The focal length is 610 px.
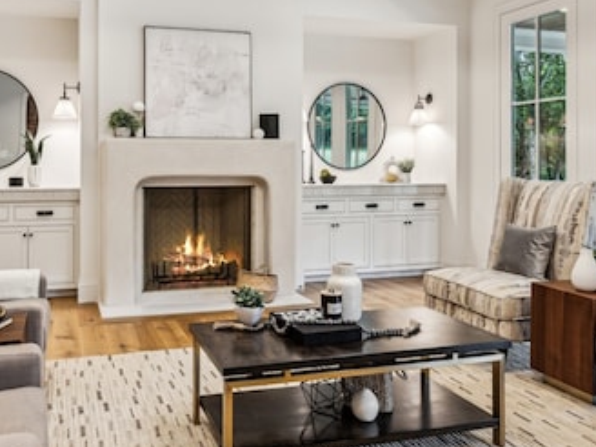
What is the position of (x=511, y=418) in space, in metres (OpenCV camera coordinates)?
(0.96, 0.88, 3.05)

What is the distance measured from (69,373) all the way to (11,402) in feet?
5.04

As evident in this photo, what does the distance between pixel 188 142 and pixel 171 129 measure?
10.7 inches

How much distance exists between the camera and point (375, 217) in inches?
243

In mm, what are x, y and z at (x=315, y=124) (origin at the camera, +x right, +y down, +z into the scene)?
(164, -1054, 6395)

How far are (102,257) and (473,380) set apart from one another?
2.79 m

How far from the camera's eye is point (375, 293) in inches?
219

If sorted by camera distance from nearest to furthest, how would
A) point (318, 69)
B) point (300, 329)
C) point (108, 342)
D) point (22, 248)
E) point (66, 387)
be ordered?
point (300, 329)
point (66, 387)
point (108, 342)
point (22, 248)
point (318, 69)

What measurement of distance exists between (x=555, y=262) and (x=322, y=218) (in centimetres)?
228

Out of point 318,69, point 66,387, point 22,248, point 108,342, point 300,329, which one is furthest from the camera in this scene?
point 318,69

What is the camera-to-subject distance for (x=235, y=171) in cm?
494

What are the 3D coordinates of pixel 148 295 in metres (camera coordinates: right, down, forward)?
(-1.23, 0.58, 4.90)

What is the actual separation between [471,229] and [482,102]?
1.26 meters

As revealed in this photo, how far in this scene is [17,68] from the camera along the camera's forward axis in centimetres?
520

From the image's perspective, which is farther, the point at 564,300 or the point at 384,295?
the point at 384,295

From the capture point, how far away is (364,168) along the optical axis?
6661 mm

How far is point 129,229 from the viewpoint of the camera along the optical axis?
4.66 m

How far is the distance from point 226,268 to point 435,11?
10.6ft

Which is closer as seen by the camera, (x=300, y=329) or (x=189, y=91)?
(x=300, y=329)

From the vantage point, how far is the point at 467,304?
12.9ft

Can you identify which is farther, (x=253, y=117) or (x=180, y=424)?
(x=253, y=117)

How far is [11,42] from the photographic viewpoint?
5158 millimetres

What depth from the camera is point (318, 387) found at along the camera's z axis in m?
2.90
